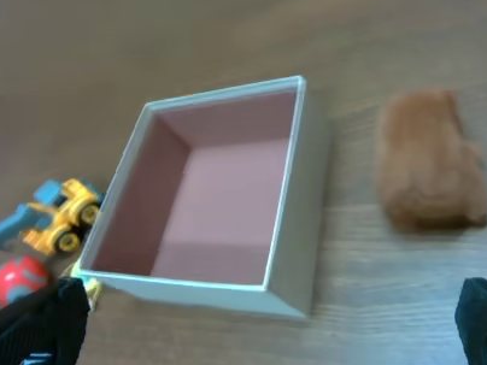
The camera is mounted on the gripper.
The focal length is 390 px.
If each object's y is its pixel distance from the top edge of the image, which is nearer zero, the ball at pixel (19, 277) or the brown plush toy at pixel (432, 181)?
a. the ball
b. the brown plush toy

b

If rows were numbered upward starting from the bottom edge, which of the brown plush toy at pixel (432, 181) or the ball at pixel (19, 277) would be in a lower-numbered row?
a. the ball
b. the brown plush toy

a

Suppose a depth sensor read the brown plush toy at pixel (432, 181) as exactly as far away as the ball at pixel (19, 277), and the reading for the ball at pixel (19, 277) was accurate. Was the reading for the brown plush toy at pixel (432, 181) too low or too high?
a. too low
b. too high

b

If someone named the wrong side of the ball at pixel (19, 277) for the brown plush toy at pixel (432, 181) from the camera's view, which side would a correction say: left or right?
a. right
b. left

a

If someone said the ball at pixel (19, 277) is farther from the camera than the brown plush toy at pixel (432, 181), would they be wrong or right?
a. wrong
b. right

b

